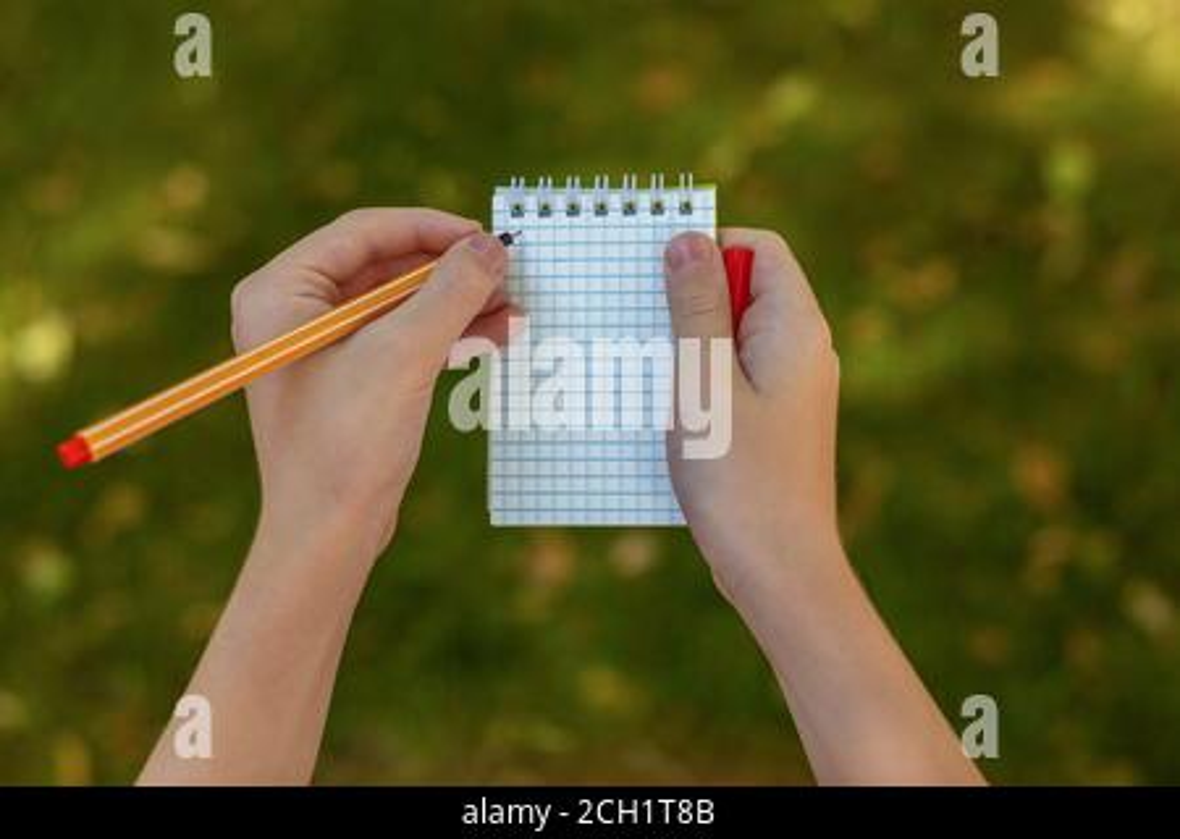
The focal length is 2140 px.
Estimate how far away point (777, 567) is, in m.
0.68
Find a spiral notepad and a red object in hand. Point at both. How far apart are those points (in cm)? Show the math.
Spiral notepad: pixel (588, 310), depth ~ 70.7 cm
Red object in hand: pixel (738, 279), depth ~ 70.1 cm
Difference in the image plane ~ 5.0 cm
Depth difference = 70.7 - 70.1 = 0.6 cm
Total distance = sqrt(difference in the image plane**2 + depth difference**2) = sqrt(5.0**2 + 0.6**2) = 5.0 cm
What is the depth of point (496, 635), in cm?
83.9
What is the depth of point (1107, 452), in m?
0.84
